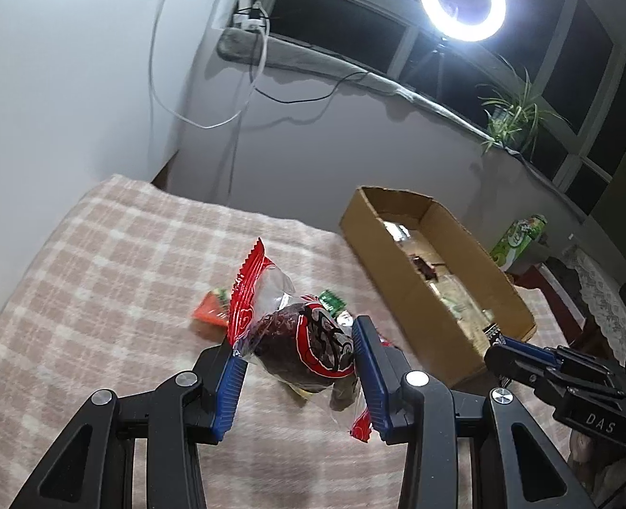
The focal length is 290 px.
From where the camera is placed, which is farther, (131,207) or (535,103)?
(535,103)

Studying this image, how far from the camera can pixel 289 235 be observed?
335mm

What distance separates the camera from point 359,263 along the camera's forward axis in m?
0.35

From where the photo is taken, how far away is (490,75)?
38.89 inches

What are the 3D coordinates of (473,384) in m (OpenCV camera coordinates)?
(0.178, 0.143, 0.266)

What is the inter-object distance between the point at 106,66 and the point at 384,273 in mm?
393

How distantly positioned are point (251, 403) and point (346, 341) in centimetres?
11.8

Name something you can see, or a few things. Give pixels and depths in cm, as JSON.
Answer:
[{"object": "checked tablecloth", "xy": [93, 312], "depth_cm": 17.8}, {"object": "plant", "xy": [513, 114], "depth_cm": 63.0}, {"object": "box", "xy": [403, 260], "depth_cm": 28.5}]

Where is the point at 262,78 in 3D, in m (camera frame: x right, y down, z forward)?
(-0.112, -0.402, 0.578)

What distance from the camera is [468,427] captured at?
6.5 centimetres

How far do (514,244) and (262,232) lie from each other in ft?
3.21

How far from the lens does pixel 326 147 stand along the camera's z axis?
0.71 meters

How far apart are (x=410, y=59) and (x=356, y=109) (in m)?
0.90

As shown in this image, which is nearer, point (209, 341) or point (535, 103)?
point (209, 341)

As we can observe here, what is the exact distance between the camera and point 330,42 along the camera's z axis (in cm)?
114.1

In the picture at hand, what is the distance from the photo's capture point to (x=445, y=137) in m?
0.70

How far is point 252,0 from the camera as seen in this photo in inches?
22.42

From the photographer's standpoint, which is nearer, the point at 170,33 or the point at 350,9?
the point at 170,33
